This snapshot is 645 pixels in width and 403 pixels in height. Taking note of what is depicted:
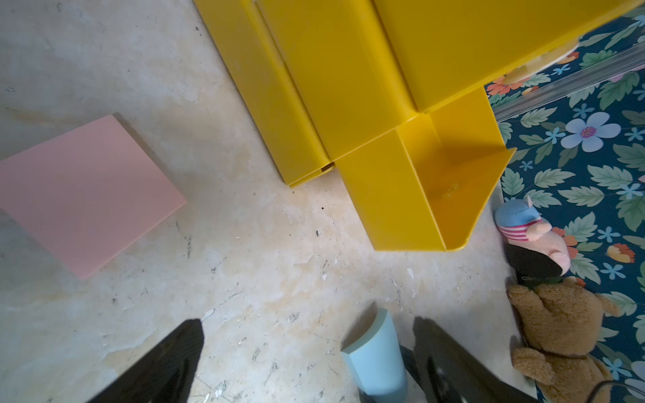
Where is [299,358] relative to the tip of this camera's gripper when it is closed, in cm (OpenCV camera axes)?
(-1.2, 9.3, 12.5)

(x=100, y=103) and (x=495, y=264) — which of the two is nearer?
(x=100, y=103)

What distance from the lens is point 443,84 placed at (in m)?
0.111

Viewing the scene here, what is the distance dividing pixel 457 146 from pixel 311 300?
0.804 feet

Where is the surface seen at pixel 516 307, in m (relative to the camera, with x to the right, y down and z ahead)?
(0.479, 0.228, 0.524)

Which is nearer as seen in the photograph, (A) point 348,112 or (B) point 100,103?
(A) point 348,112

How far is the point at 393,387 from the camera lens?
0.243m

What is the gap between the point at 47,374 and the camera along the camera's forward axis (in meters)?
0.133

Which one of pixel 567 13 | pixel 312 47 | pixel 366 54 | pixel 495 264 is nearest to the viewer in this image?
pixel 567 13

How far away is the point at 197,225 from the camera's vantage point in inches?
7.52

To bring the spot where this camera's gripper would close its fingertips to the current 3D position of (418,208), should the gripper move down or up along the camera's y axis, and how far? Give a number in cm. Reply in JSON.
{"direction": "up", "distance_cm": 4.7}

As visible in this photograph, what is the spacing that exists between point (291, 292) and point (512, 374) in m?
0.576

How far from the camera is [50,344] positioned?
0.136m

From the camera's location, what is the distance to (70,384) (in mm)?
137

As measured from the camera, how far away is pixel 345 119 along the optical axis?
0.493ft

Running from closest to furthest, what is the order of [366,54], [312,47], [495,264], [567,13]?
[567,13]
[366,54]
[312,47]
[495,264]

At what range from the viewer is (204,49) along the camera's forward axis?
221 mm

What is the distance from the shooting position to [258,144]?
0.235 metres

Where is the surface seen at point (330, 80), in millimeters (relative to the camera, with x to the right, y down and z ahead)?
(12, -74, 146)

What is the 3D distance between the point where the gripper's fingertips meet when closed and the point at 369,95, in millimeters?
120

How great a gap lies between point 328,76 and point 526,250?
62.6cm

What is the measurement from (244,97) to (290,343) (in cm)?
23.0

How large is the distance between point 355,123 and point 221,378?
0.691ft

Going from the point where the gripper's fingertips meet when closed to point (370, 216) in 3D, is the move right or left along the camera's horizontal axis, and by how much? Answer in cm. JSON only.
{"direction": "right", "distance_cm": 4.6}

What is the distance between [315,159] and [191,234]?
118 mm

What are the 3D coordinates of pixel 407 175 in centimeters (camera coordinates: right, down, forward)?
(6.0, -1.6, 14.1)

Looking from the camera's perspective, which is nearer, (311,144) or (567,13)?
(567,13)
